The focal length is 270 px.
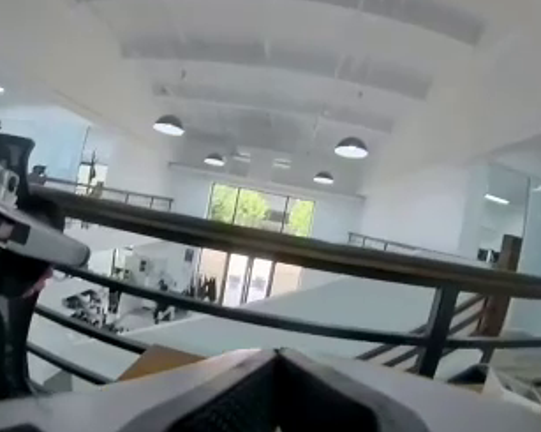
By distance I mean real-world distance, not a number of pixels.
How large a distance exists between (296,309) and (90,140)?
5.866 meters

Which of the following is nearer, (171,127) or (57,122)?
(171,127)

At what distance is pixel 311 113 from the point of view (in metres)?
5.348

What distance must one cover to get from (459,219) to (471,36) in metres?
2.394

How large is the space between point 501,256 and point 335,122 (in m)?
4.298

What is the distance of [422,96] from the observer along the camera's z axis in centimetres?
393.4

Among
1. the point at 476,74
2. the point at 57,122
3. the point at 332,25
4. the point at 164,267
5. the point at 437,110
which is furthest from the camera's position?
the point at 164,267

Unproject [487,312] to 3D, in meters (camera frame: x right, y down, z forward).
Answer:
(2.116, 0.955, 2.058)

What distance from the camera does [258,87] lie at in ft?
16.557

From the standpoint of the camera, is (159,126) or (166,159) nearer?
(159,126)

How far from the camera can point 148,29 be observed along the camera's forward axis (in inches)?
144.34

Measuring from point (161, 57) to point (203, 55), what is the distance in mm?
817

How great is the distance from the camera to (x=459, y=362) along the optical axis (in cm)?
201.9

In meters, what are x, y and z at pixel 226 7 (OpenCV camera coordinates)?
(-0.621, -2.855, 3.067)

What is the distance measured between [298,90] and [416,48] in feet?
7.766

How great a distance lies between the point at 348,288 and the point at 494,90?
274.5 cm

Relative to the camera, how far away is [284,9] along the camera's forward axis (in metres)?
2.937

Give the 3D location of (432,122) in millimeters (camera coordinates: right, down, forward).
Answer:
(2590, -1505, 3700)

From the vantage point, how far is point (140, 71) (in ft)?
16.015

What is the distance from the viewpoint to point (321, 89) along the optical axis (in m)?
4.630

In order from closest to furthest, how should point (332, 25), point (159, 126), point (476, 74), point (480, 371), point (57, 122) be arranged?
point (480, 371), point (476, 74), point (332, 25), point (159, 126), point (57, 122)

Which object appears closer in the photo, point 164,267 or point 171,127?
point 171,127

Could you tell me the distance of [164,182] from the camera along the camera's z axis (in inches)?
260.19
